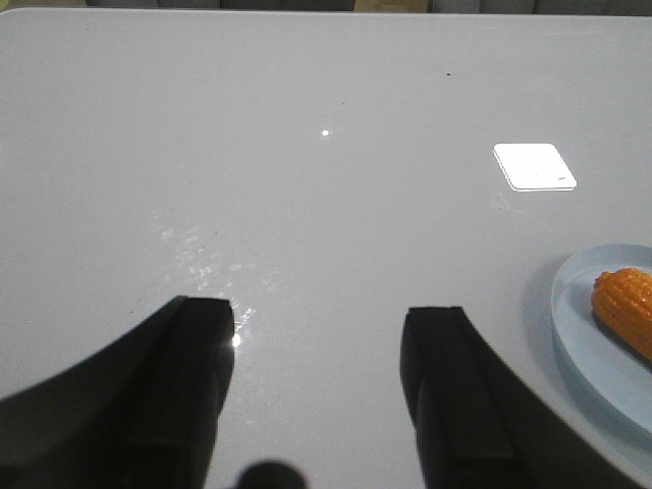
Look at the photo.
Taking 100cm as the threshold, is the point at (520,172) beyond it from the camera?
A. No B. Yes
A
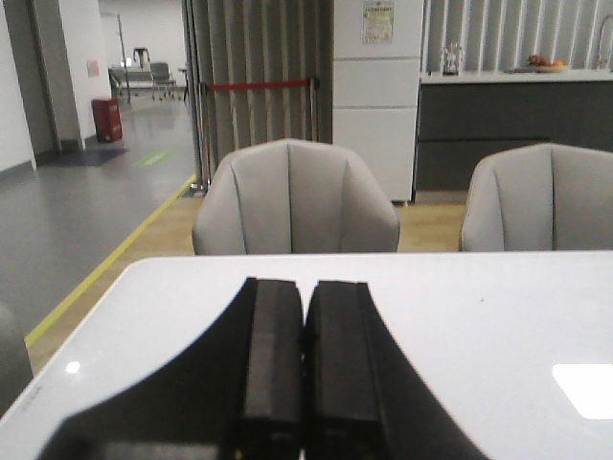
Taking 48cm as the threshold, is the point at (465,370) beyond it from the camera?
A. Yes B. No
A
